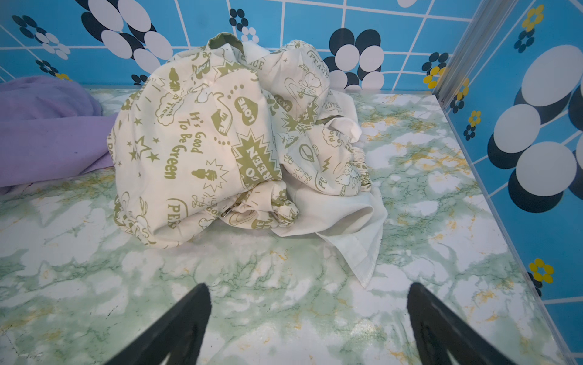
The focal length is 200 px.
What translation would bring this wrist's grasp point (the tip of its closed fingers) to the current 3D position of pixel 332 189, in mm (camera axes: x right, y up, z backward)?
(35, 34, -178)

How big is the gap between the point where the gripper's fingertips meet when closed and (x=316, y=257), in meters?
0.206

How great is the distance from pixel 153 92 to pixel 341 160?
0.867 feet

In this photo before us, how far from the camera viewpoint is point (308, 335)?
9.67 inches

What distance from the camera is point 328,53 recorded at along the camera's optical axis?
46.2 centimetres

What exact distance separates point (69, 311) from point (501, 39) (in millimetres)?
780

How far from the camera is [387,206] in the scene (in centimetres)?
33.3

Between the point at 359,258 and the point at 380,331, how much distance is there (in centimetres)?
8.5

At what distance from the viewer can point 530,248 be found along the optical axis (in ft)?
1.059

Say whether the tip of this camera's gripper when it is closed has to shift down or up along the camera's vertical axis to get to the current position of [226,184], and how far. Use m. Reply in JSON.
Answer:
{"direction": "up", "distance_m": 0.042}

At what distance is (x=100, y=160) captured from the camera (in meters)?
0.363

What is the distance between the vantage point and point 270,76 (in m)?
0.316

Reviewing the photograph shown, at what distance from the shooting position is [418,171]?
370 millimetres

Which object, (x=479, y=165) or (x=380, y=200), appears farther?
(x=479, y=165)

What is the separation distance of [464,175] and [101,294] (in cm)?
57.6

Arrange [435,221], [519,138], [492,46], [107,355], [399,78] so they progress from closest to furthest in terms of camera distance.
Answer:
1. [107,355]
2. [435,221]
3. [519,138]
4. [492,46]
5. [399,78]

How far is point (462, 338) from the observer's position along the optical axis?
6.4cm

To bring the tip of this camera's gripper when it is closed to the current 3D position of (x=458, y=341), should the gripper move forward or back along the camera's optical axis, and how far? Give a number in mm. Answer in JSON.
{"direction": "back", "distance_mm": 31}

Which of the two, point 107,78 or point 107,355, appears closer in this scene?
point 107,355

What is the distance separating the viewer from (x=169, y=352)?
6.9cm

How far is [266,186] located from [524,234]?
1.379ft

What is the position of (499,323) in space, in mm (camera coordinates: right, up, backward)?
(238, -172, -253)

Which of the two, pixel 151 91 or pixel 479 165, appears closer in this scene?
pixel 151 91

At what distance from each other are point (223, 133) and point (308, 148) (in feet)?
0.411

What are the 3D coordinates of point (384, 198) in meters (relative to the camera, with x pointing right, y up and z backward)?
(0.129, -0.034, -0.341)

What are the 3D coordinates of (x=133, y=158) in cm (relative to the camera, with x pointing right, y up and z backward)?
(-20.1, 1.9, -23.5)

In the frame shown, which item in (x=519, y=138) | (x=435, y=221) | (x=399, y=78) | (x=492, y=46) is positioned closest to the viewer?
(x=435, y=221)
